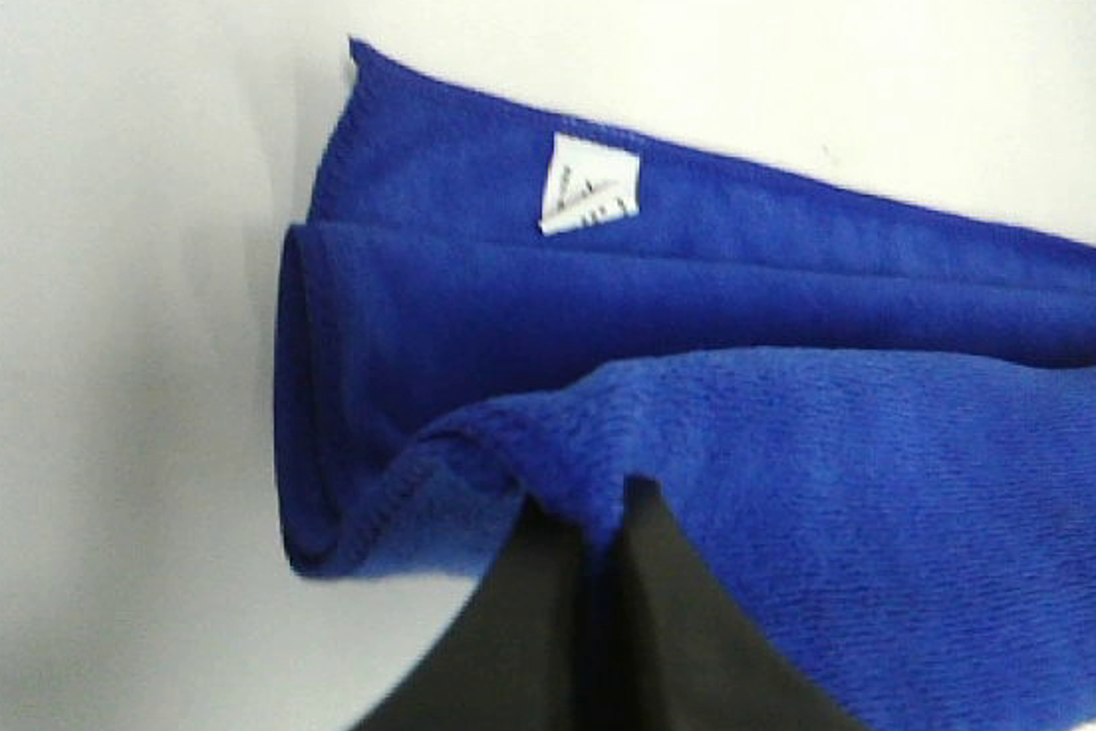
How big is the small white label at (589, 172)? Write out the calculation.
Physical size ≈ 2.3 cm
Edges: (589, 142), (589, 225)
Size in pixels = 225 − 142 = 83 px
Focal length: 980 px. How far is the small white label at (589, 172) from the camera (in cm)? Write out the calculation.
Distance from the camera = focal length × physical size / size in pixels = 980 × 2.3 / 83 = 27.2 cm
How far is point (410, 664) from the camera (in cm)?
21.4
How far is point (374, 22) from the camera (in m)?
0.241
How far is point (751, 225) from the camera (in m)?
0.276
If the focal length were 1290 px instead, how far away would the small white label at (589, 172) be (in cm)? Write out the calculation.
Distance from the camera = focal length × physical size / size in pixels = 1290 × 2.3 / 83 = 35.7 cm
